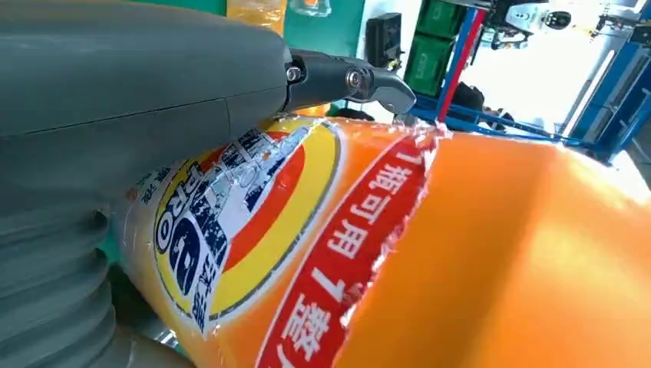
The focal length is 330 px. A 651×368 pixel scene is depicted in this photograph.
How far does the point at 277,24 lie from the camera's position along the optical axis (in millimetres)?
502
